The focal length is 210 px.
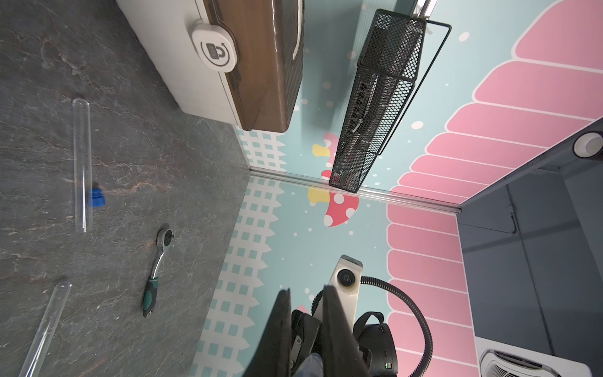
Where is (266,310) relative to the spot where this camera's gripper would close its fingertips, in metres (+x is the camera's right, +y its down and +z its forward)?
(-0.136, 0.379, 0.663)

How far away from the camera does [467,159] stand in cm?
68.7

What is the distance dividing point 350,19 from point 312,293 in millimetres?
781

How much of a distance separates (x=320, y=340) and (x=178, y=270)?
21.47 inches

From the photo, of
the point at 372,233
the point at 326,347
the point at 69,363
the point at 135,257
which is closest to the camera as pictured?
the point at 326,347

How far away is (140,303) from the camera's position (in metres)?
0.39

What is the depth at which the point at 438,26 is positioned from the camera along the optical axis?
0.35 meters

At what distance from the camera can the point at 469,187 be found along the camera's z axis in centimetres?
81.4

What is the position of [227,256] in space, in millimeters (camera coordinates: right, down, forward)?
(-303, 272, 832)

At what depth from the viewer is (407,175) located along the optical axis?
819 millimetres

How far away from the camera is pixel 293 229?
884 mm

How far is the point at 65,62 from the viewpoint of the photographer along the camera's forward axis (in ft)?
0.74

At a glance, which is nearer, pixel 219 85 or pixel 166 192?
pixel 219 85

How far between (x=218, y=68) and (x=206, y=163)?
12.44 inches

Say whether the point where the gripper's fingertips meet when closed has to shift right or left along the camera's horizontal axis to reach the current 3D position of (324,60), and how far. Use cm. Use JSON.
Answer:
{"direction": "right", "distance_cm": 4.7}

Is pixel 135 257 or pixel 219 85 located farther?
pixel 135 257

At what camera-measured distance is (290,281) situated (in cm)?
80.1

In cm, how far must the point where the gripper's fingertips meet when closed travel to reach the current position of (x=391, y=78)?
29.4

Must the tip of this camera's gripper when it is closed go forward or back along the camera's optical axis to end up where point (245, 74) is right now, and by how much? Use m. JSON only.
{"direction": "forward", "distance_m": 0.205}

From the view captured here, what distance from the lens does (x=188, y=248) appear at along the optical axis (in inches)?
20.73

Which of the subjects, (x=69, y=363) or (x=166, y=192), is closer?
(x=69, y=363)

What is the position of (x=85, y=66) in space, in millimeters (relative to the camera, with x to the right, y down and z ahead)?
(-253, -126, 243)

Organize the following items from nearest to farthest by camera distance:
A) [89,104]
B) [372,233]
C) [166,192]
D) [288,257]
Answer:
[89,104] → [166,192] → [288,257] → [372,233]

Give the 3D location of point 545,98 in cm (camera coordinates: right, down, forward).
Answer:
(55.0, -17.9, 47.8)

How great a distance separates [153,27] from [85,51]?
0.08 meters

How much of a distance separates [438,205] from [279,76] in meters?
0.92

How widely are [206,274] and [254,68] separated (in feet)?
1.94
